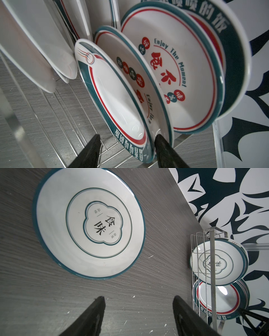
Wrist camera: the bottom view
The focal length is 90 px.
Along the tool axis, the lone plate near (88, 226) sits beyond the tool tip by 11 cm.
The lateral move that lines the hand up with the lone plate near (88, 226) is 9 cm to the left.
